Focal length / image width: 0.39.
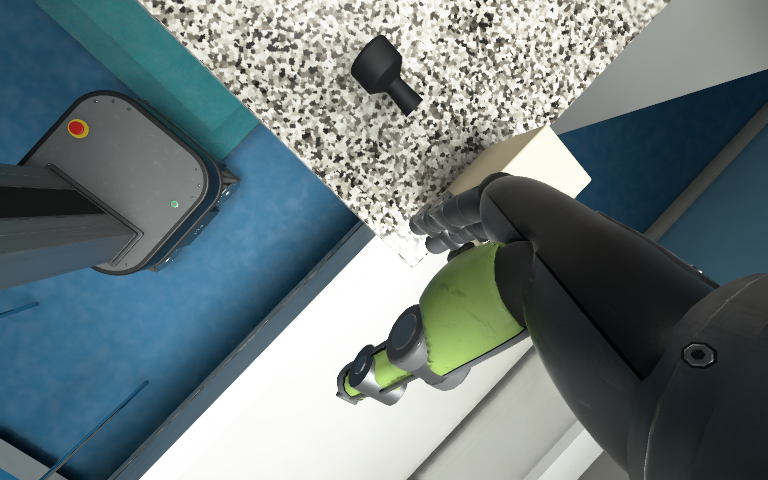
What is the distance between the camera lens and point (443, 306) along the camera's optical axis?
9.2 cm

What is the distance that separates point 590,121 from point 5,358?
207.7 centimetres

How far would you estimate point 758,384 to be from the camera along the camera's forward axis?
0.036 meters

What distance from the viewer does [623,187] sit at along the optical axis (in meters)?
1.353

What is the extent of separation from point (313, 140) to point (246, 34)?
0.109 metres

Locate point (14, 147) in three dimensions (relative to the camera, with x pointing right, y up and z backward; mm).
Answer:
(-1180, 295, -1001)

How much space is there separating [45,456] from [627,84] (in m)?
2.192

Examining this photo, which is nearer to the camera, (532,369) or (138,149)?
(138,149)

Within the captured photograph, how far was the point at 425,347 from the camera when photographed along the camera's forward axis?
99mm

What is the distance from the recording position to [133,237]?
84.6 centimetres

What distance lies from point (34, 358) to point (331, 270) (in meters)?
1.142

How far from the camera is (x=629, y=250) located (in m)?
0.067

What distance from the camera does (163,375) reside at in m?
1.148

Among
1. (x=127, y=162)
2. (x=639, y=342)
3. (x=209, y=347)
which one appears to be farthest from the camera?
(x=209, y=347)

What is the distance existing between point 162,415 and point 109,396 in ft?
0.626

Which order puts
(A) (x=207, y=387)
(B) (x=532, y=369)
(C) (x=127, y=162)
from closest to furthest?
1. (C) (x=127, y=162)
2. (A) (x=207, y=387)
3. (B) (x=532, y=369)

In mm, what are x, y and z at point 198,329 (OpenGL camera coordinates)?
(-680, -328, -1149)

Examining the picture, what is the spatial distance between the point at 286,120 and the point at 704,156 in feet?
6.215

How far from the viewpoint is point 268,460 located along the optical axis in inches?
39.61

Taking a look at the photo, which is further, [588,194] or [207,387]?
[588,194]

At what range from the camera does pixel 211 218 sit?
1061 mm

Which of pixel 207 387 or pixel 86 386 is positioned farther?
pixel 86 386

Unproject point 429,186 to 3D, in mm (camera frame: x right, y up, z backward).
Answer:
(48, 56, -328)
